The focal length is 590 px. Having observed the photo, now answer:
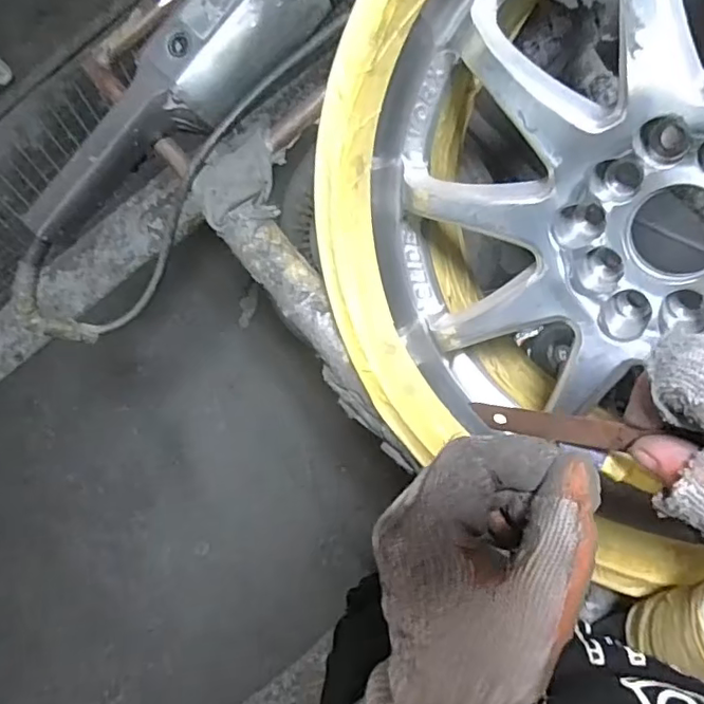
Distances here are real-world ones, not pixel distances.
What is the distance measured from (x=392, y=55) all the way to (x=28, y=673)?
4.303ft

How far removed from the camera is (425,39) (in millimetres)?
422

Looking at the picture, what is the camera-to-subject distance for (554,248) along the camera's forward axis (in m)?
0.384

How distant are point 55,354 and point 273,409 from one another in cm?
46.0

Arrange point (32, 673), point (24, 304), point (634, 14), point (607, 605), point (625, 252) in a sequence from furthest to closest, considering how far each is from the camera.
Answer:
point (32, 673), point (24, 304), point (607, 605), point (625, 252), point (634, 14)

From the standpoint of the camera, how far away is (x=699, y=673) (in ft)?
1.047

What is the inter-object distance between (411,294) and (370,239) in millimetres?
68

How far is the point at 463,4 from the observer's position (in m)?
0.406

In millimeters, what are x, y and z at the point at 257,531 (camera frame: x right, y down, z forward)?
(-192, 365, 1227)

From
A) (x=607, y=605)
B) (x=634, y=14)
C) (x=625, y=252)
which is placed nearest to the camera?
(x=634, y=14)

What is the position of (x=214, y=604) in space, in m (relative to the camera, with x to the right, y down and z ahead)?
(-0.275, 0.506, 1.213)

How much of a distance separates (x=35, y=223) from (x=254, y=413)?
30.02 inches

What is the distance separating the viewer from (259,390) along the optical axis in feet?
4.100

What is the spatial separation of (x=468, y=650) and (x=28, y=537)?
1250 millimetres

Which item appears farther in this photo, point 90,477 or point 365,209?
point 90,477

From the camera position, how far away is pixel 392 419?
0.478m

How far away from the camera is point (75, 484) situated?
1.227 metres

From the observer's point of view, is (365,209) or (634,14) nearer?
(634,14)

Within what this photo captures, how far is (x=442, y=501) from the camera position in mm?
238

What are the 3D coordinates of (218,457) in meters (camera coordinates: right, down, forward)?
(-0.276, 0.217, 1.249)

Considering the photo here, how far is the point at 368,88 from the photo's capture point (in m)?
0.407

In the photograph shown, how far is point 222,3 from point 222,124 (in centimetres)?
9.4

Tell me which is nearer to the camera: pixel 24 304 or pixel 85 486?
pixel 24 304
